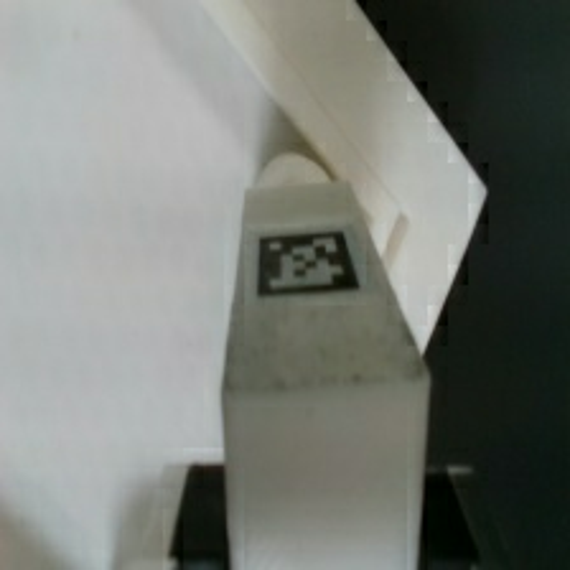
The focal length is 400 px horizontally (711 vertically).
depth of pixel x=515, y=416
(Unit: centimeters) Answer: Measured from the camera, pixel x=515, y=416 is 17.9 cm away.
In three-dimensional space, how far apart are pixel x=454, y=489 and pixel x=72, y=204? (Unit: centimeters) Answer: The Euclidean distance from pixel x=454, y=489 to pixel x=72, y=204 measures 13.6 cm.
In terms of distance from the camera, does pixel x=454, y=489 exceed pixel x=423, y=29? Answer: no
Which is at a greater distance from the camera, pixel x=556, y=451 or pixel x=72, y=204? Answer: Ranking pixel x=556, y=451 and pixel x=72, y=204 by depth, the farther comes out as pixel x=556, y=451.
